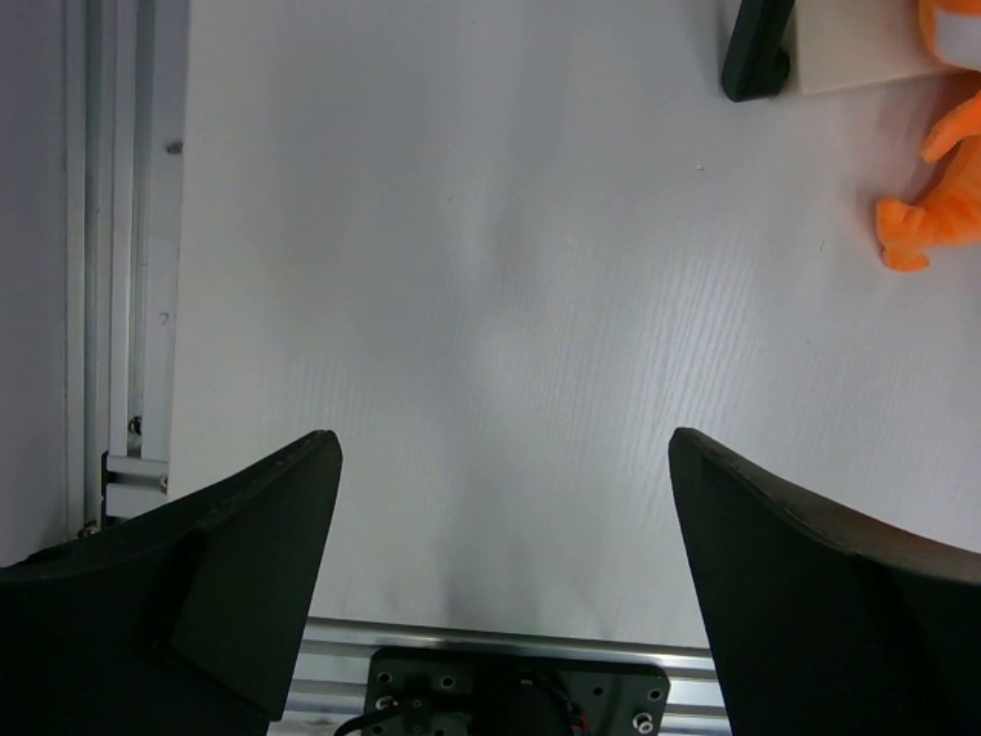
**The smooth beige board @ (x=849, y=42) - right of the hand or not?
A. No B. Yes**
B. Yes

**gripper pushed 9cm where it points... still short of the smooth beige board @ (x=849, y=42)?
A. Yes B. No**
A. Yes

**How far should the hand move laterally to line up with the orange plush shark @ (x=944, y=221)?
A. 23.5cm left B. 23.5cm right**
B. 23.5cm right

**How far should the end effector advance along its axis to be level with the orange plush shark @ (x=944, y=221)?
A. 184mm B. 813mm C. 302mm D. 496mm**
A. 184mm

